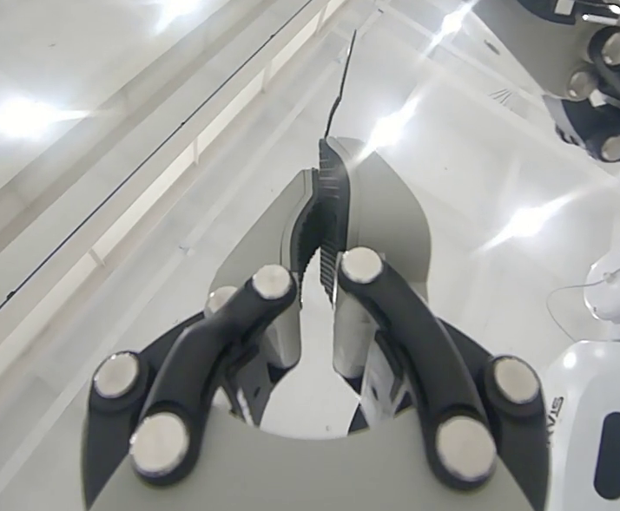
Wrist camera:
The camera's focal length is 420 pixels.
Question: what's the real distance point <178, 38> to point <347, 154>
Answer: Around 3.8 metres

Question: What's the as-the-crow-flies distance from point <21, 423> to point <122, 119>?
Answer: Around 2.5 metres

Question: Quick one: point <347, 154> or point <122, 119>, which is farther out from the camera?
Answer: Point <122, 119>

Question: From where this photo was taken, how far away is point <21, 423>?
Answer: Around 3.3 metres

